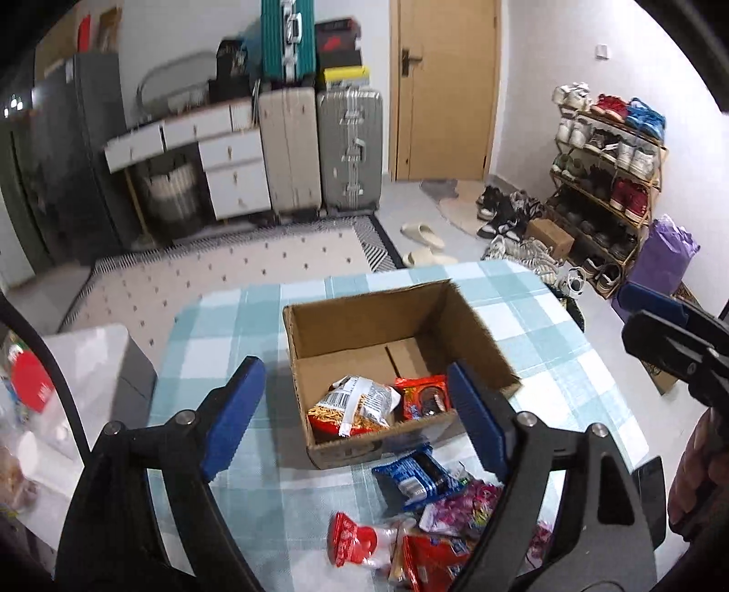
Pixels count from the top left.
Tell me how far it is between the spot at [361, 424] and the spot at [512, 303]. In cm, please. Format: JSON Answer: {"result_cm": 41.2}
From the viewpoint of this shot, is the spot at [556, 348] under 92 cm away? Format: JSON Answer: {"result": true}
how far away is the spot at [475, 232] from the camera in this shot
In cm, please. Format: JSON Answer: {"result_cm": 185.0}
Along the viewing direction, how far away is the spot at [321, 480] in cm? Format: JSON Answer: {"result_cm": 27.0}
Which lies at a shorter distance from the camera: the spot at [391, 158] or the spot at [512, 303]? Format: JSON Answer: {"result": "spot at [512, 303]"}
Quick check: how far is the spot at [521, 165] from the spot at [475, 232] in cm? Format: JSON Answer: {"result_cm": 125.1}
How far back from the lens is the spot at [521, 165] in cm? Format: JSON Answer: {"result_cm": 228.4}
